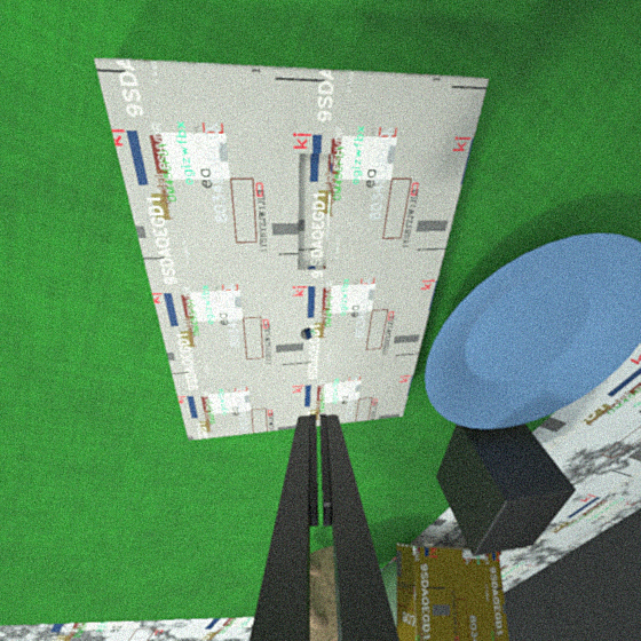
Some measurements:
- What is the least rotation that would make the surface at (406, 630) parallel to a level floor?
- ~90°
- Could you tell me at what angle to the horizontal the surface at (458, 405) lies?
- ~24°
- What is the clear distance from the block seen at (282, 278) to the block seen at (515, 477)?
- ~3 inches
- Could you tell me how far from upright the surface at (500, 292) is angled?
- ~64°
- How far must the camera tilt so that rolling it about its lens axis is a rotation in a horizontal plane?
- ~37°
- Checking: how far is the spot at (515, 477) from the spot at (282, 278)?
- ~8 inches
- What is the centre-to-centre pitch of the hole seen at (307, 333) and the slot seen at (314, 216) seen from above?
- ~2 inches
